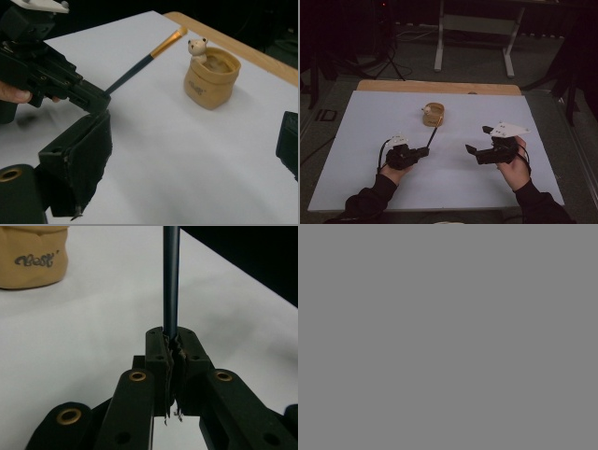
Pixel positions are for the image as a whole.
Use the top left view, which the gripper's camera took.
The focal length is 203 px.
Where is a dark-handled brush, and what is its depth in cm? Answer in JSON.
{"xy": [145, 59], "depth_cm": 20.5}
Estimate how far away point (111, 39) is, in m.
0.489
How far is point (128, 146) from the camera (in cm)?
28.8
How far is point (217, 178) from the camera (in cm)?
26.2
